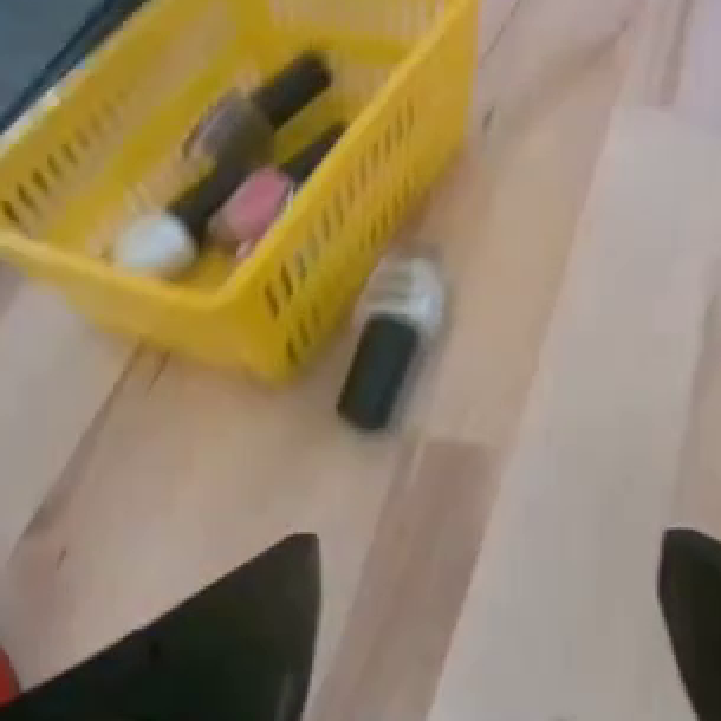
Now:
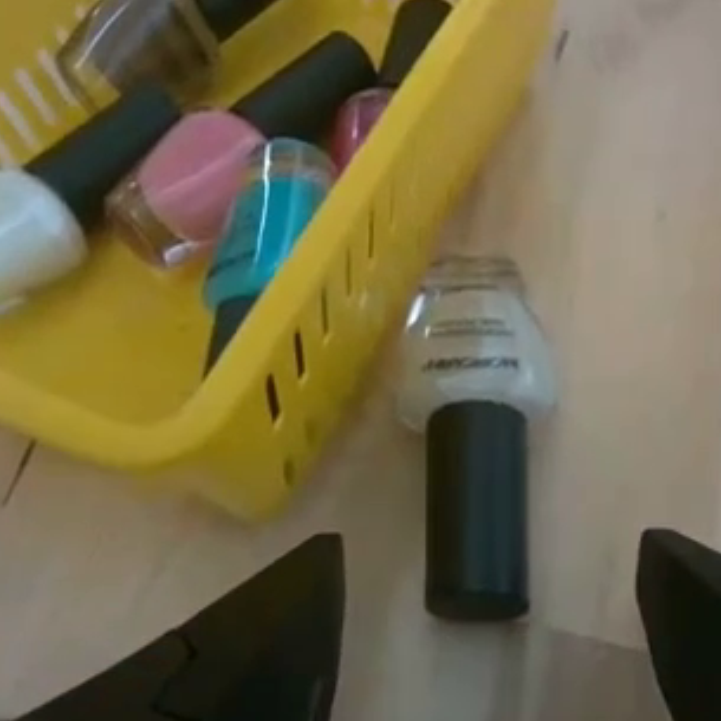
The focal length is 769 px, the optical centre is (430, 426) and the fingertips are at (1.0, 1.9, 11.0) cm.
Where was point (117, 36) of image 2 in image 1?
[215, 134]
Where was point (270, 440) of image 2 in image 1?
[276, 326]
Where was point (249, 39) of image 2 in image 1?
[292, 128]
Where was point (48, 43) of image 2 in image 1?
[179, 142]
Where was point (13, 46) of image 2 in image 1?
[161, 143]
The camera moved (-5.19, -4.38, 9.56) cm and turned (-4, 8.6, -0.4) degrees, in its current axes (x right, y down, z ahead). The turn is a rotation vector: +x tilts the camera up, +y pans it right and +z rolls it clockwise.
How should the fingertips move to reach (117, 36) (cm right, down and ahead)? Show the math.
Same point in image 1: (215, 134)
Lens distortion: small
With the camera's turn undone = (215, 134) rotated by (4, -8.6, 0.4) degrees = (77, 50)
Parallax in x = 77 - 117 = -40 px
Pixels from centre = 77 - 430 = -353 px
Depth = (focal length * move right - pixels from centre * move ahead) / parallax = (769 * (-5.19) - (-353) * 9.56) / (-40) = (-3991.11 - (-3374.68)) / (-40) = -616.43 / (-40) = 15.4 cm
Right of the camera: about -6.4 cm
Down from the camera: about -7.9 cm
Offset = (right, down, depth) - fingertips = (-6.4, -7.9, 15.4) - (1.0, 1.9, 11.0) = (-7.4, -9.8, 4.4) cm
Would closing now pinch that exact spot? no
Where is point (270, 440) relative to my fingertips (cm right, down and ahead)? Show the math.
Same point in image 1: (276, 326)
Lens distortion: small
With the camera's turn undone = (276, 326) rotated by (4, -8.6, 0.4) degrees = (149, 264)
Parallax in y = 264 - 440 = -176 px
Pixels from centre = 264 - 426 = -162 px
Depth = (focal length * move down - pixels from centre * move ahead) / parallax = (769 * (-4.38) - (-162) * 9.56) / (-176) = (-3368.22 - (-1548.72)) / (-176) = -1819.5 / (-176) = 10.3 cm
Right of the camera = (x - centre x) * depth / focal length = (270 - 430) * 10.3 / 769 = -2.1 cm
Down from the camera = (y - centre y) * depth / focal length = (440 - 426) * 10.3 / 769 = 0.2 cm
Offset = (right, down, depth) - fingertips = (-2.1, 0.2, 10.3) - (1.0, 1.9, 11.0) = (-3.1, -1.7, -0.7) cm
Would closing now pinch that exact spot? no
